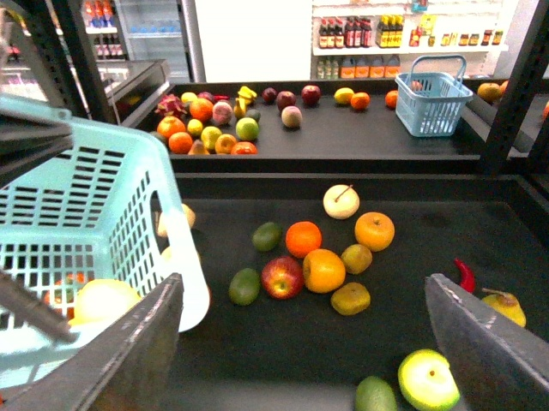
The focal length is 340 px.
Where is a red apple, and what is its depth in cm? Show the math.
Location: (283, 277)
Edge pixels: (273, 259), (292, 297)
Size in the image = sqrt((292 - 273)^2 + (297 - 259)^2) = 42 px
Real size: about 8.2 cm
Distance from the camera = focal length * real size / size in the image = 340 * 8.2 / 42 = 66.4 cm
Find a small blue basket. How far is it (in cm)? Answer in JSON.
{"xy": [425, 104], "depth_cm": 116.1}
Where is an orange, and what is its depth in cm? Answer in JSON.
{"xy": [322, 271], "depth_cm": 66.6}
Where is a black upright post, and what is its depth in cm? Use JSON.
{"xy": [515, 86], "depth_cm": 76.8}
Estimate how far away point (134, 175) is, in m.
0.49
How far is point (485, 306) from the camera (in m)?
0.08
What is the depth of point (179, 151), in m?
1.20
